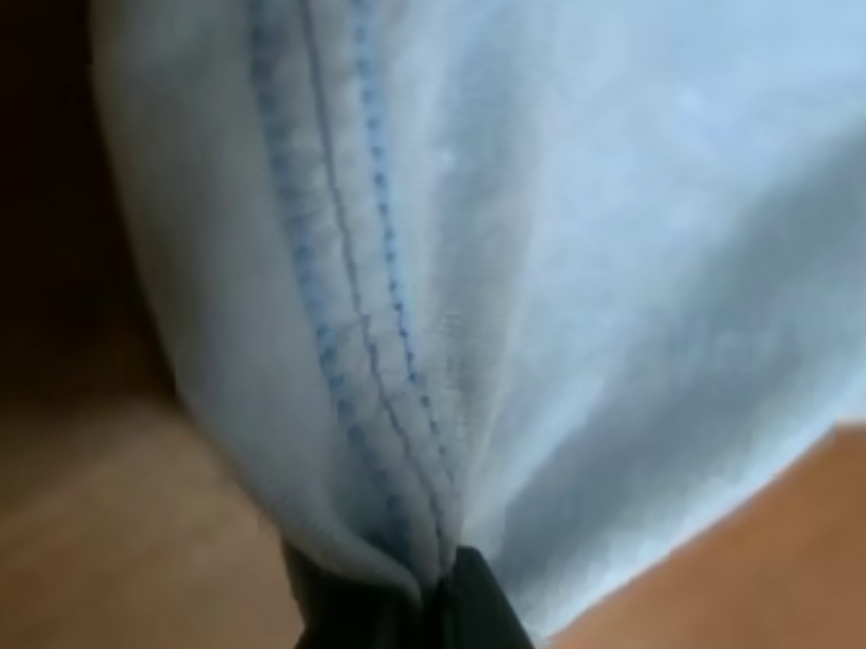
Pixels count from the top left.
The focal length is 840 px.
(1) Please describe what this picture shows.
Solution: A close view shows a pale blue stitched fabric bunched together at dark gripper tips, with a brown surface behind it.
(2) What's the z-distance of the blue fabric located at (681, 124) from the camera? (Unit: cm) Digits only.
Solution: 10.7
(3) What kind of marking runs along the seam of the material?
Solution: Lines of blue and darker stitching run along the seam.
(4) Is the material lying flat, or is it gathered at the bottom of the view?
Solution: Gathered at the bottom
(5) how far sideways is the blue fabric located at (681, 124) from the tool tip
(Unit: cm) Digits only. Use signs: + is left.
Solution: -3.4
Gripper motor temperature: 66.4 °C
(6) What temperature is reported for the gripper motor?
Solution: 66.4 °C
